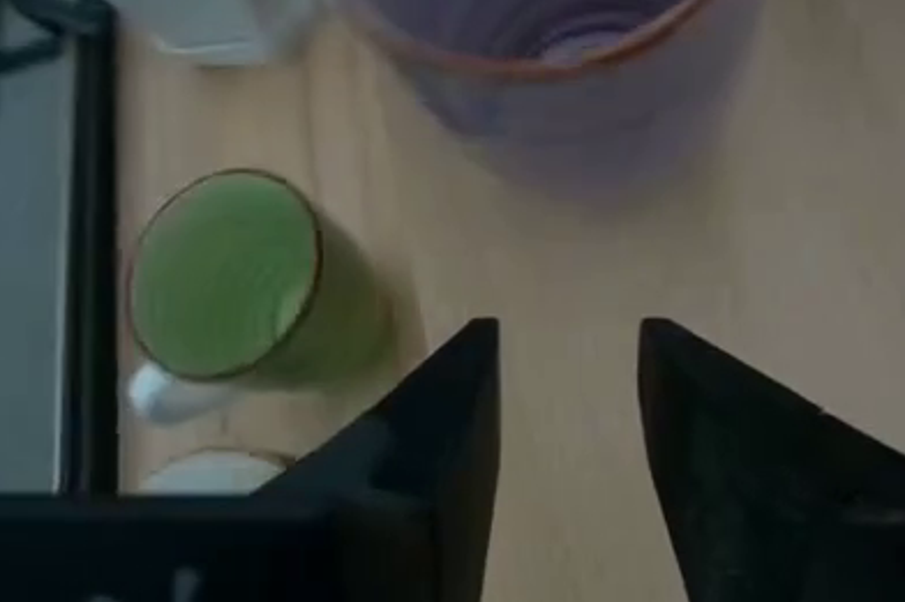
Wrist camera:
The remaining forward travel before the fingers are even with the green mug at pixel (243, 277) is 17.3cm.
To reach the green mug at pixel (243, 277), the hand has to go left.
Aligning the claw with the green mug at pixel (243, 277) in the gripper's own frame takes 11.7cm left and 6.4cm down.
